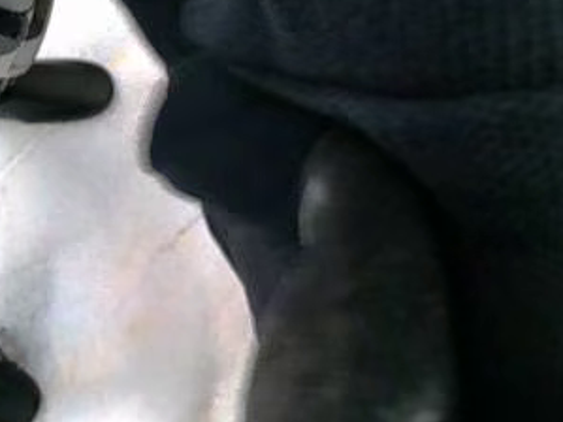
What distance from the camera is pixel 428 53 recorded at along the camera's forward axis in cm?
6.0

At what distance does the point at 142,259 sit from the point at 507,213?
0.753 metres

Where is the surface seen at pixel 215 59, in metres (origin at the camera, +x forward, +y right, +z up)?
(0.099, -0.009, 0.020)

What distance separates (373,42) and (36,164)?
30.10 inches

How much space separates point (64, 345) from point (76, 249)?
9.1cm

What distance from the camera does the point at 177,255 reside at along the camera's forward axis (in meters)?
0.804

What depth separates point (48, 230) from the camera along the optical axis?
77.8 cm

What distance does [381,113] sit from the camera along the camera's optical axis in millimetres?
65

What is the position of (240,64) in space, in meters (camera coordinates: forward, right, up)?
(0.092, -0.005, 0.018)

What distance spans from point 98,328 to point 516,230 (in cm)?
75.2

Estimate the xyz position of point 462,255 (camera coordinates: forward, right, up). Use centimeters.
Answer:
(6.3, 1.5, -0.4)

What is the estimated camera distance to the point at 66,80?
30.07 inches

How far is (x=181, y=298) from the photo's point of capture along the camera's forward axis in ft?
2.620

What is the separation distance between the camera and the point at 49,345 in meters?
0.765

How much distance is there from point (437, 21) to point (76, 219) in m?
0.758

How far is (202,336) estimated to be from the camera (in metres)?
0.798

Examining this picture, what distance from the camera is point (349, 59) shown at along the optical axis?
67 mm
